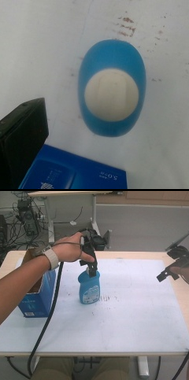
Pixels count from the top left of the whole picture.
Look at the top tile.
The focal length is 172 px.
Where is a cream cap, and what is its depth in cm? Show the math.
Pixel: (112, 94)
Edges: (84, 94), (138, 94)
Apparent span = 138 - 84 = 54 px
Real span ~ 3.2 cm
Distance = focal length * real span / apparent span = 172 * 3.2 / 54 = 10.2 cm
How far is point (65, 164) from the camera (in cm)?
29.2
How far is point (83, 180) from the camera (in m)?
0.27
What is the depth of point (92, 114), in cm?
11.1
